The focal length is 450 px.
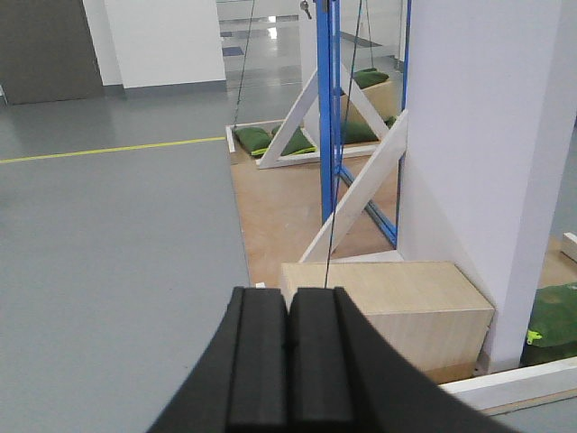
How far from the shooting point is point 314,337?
0.10m

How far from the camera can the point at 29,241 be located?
2042 mm

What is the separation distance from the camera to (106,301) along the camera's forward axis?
161.9 centimetres

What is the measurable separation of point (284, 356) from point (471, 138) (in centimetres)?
111.6

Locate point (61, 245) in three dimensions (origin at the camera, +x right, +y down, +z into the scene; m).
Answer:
(-0.996, 0.189, 1.991)

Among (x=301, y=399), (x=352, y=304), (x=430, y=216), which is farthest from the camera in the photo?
(x=430, y=216)

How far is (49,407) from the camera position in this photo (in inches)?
48.18

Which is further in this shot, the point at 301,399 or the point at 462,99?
the point at 462,99

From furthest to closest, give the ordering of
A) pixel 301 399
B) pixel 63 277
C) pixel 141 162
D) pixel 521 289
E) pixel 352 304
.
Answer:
pixel 141 162, pixel 63 277, pixel 521 289, pixel 352 304, pixel 301 399

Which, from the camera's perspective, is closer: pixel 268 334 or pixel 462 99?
pixel 268 334

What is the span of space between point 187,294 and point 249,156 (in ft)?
4.33

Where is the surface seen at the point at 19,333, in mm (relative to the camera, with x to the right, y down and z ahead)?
(-889, 432, 1499)

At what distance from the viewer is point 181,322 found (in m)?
1.49

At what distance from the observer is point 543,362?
1148 millimetres

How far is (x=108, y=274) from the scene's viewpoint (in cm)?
176.9

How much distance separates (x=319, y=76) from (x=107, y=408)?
1148 mm

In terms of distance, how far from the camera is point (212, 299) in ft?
5.21

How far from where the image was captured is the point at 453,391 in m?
1.05

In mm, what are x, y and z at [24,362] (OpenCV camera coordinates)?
(-802, 486, 1380)

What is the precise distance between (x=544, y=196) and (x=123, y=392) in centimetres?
116.9

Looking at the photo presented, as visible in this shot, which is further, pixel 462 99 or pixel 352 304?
pixel 462 99

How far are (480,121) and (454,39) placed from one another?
9.11 inches

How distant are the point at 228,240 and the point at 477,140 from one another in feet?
3.81
